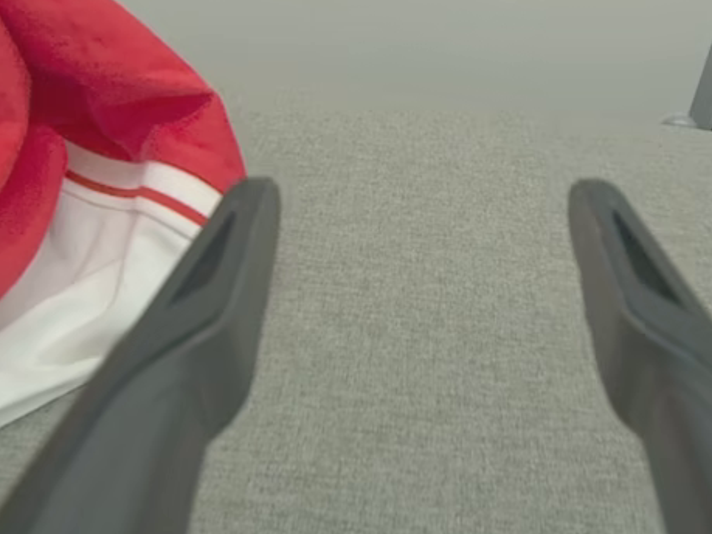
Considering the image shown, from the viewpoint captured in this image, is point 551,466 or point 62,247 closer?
point 551,466

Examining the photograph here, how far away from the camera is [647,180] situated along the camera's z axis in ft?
1.205

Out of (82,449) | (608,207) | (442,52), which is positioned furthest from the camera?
(442,52)

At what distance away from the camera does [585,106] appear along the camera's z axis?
28.36 inches

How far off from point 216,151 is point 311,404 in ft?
0.283

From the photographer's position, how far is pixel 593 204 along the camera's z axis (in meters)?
0.096

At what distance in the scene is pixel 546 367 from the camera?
0.854ft

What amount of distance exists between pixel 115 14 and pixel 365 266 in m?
0.126

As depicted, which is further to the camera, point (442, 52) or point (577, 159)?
point (442, 52)

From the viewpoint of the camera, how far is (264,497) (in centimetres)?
22.3

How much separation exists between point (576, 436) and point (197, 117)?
15.8 cm

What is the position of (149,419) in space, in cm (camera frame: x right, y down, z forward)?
(-1.9, 1.4, 7.5)

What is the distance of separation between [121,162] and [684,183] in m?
0.264

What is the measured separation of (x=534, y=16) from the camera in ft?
2.226

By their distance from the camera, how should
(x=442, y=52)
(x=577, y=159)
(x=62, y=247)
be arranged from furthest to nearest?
1. (x=442, y=52)
2. (x=577, y=159)
3. (x=62, y=247)

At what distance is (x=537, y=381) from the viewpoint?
0.255m

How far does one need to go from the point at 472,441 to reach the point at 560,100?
556mm

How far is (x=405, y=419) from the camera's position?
0.795 feet

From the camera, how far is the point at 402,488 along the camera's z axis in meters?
0.225

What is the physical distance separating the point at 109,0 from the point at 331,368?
14.1 centimetres

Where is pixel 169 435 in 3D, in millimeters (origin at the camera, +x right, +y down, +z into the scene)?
(-17, 16, 77)

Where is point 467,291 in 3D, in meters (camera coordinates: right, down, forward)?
(0.042, 0.009, 0.288)
